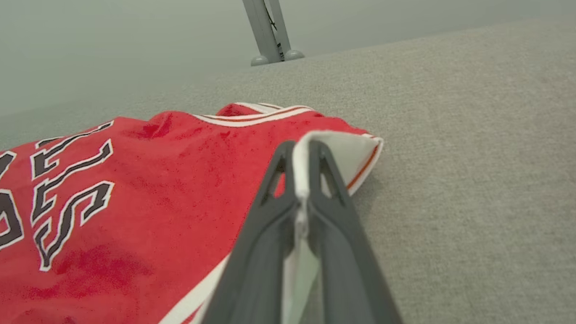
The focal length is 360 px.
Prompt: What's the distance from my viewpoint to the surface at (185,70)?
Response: 735mm or so.

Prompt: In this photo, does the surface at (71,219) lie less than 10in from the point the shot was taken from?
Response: Yes

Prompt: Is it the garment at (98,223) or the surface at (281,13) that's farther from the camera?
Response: Looks like the surface at (281,13).

